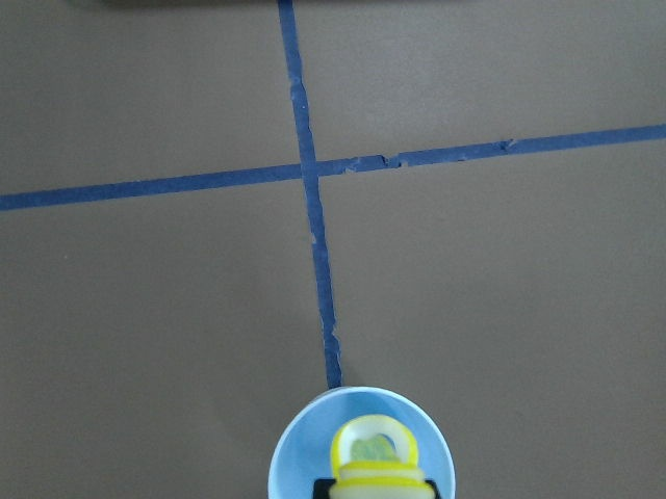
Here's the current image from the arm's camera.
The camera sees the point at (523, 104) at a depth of 31.9 cm.
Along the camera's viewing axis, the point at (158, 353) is 27.9 cm out.
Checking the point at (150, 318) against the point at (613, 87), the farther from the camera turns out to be the point at (613, 87).
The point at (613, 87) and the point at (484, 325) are 18.7 cm apart.
